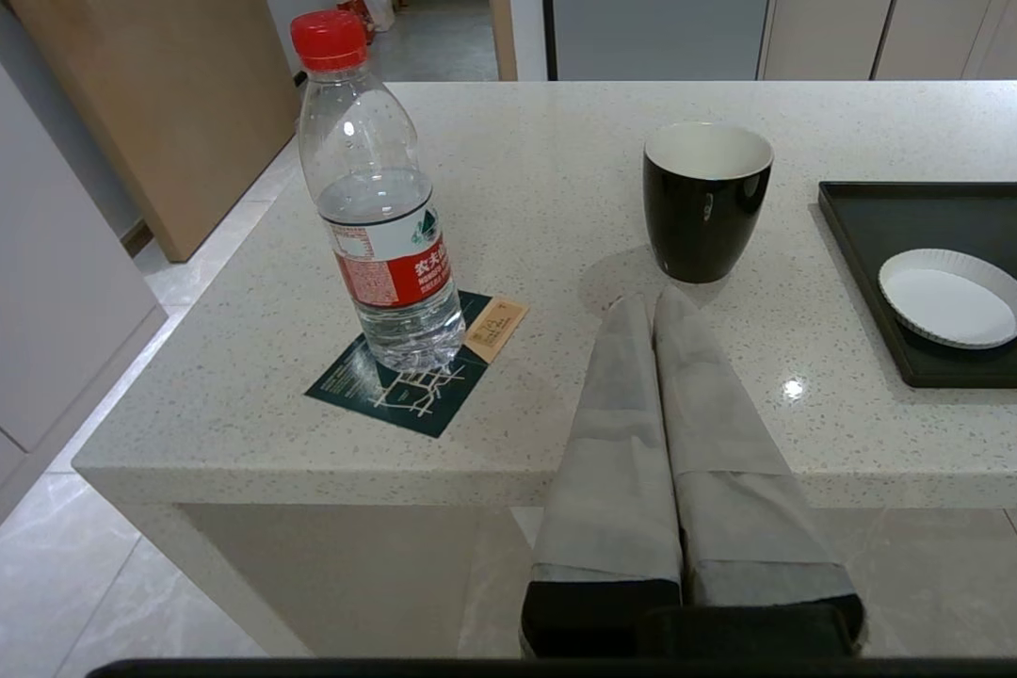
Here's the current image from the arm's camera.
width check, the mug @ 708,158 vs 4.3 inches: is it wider no
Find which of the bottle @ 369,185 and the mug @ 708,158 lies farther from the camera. The mug is further.
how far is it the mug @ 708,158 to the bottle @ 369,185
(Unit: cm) Roughly 26.4 centimetres in a straight line.
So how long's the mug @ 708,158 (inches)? Around 4.7 inches long.
